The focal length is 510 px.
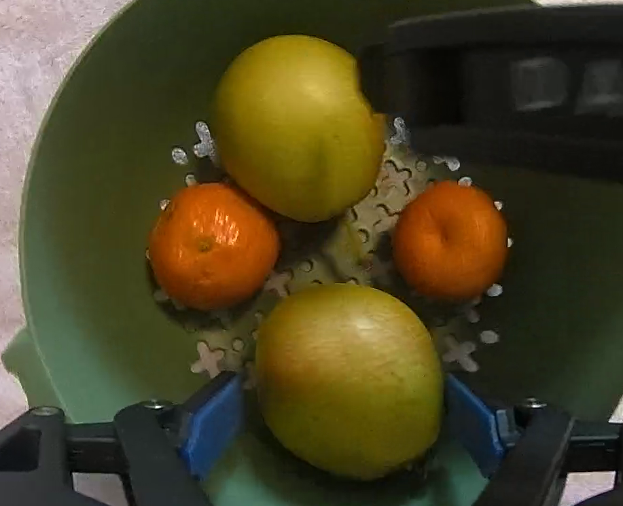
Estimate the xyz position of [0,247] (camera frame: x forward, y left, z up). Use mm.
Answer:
(191, 136, 3)

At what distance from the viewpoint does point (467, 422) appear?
0.11 meters

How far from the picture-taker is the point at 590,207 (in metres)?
0.16

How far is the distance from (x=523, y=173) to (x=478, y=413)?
0.401ft

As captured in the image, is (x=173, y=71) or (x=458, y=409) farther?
(x=173, y=71)

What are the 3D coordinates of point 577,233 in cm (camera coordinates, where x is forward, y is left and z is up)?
(17.1, -9.9, 0.7)

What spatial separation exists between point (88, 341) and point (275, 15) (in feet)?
0.42

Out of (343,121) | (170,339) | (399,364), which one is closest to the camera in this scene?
(399,364)

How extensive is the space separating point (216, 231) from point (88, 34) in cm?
13.0

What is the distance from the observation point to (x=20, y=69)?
20.5cm

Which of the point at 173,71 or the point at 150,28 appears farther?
the point at 173,71

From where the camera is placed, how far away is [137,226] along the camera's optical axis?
180 millimetres

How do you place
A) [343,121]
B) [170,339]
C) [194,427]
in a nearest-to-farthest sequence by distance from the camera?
[194,427] < [343,121] < [170,339]

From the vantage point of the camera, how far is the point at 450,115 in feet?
0.18

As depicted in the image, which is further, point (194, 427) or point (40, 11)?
point (40, 11)

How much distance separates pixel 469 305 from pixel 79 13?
232 millimetres

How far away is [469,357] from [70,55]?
0.23 metres

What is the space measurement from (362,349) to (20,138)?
0.18 m

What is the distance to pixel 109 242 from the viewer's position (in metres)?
0.16

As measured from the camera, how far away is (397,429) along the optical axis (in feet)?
0.41

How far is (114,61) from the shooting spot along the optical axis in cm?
13.8

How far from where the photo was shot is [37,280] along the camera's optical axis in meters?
0.12

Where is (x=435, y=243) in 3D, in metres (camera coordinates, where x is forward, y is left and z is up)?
(0.180, -0.045, 0.004)
